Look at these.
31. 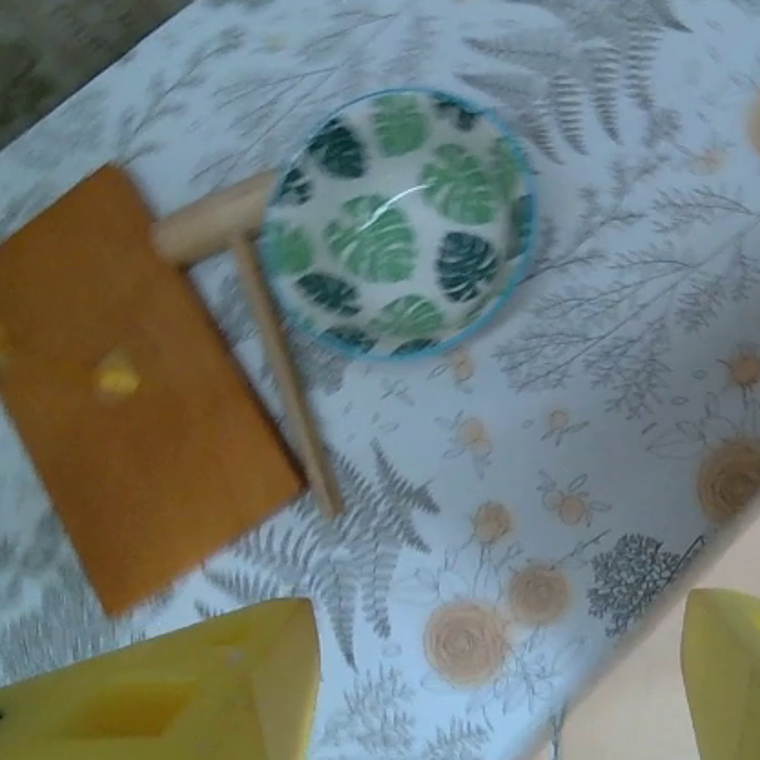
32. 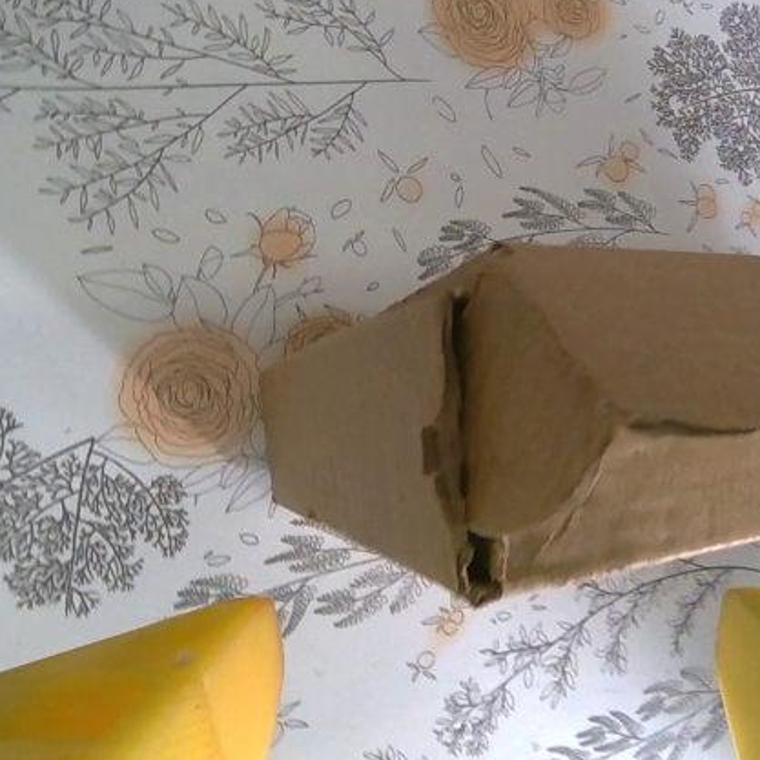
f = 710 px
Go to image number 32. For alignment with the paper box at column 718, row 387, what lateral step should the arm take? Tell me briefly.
Close to 0.9 inches to the right.
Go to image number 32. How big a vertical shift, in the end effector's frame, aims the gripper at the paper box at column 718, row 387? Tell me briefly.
Roughly 1.5 inches up.
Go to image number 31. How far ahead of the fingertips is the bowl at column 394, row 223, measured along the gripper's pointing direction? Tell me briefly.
Something like 11.2 inches.
